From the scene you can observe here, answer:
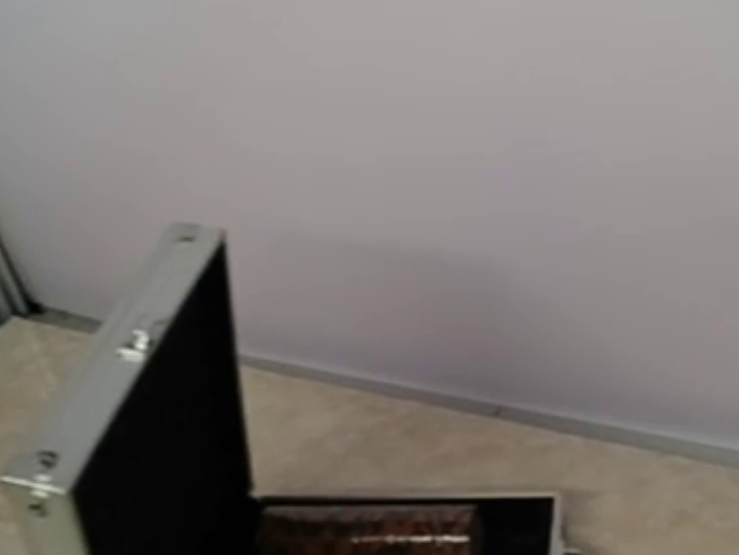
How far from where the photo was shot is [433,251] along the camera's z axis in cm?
75.2

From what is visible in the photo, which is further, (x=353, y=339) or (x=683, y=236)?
(x=353, y=339)

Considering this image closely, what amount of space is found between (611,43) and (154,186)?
1.409ft

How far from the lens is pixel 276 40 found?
722mm

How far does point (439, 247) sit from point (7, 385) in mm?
454

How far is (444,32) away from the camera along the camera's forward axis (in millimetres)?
647

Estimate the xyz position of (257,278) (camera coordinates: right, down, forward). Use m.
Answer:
(-0.091, 0.001, 0.871)

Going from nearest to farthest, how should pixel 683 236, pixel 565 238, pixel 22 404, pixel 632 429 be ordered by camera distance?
pixel 683 236
pixel 565 238
pixel 632 429
pixel 22 404

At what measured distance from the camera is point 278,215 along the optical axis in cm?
81.7

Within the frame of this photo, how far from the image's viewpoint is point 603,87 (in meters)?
0.61

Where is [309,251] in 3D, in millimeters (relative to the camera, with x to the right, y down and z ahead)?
(-46, -20, 821)

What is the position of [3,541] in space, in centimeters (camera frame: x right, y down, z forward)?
(-27.7, 19.5, 77.5)

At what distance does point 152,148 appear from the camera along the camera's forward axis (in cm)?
85.4

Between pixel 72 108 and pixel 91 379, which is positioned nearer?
pixel 91 379

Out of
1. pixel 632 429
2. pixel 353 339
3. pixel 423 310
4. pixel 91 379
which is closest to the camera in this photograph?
pixel 91 379

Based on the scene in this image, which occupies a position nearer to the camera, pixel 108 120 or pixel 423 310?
pixel 423 310

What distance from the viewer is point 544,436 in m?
0.74

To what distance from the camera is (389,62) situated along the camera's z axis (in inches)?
26.80

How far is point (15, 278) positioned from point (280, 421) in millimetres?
415

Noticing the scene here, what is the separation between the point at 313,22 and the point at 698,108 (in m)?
0.26

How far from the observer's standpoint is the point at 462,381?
811 mm

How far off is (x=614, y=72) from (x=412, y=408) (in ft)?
1.03

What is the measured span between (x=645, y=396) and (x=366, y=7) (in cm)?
32.1
